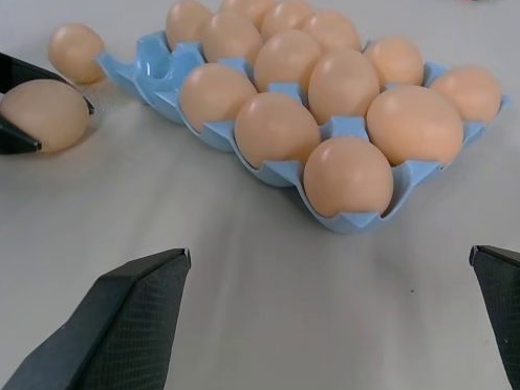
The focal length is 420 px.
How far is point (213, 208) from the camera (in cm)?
22.3
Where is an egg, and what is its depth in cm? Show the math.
Pixel: (346, 171)
Endpoints: (303, 177), (392, 177)
Size in the image = 392 - 303 = 89 px
Physical size ≈ 4.0 cm
Distance from the camera = focal length × physical size / size in the image = 420 × 4.0 / 89 = 18.9 cm
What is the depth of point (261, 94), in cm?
20.7
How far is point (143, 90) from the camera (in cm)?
25.6
